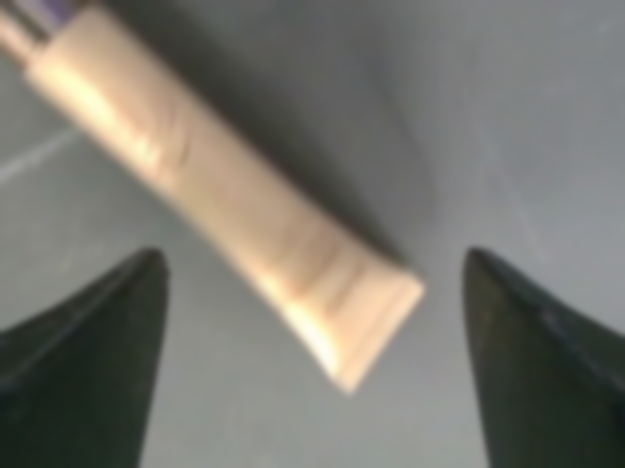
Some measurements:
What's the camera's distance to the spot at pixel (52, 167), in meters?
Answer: It's about 0.161 m away.
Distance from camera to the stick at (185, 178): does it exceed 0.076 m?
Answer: Yes.
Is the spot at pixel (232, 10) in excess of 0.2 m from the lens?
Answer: No.
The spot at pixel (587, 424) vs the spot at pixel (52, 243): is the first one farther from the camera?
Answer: No.
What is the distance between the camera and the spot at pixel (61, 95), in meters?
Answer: The depth is 0.134 m.
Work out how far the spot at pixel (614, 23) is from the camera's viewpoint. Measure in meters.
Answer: Roughly 0.143 m.
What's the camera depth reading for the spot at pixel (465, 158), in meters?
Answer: 0.159 m, roughly.
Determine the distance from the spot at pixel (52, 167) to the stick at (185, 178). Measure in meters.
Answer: I'd say 0.038 m.
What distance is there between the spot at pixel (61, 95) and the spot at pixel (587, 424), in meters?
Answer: ~0.104 m
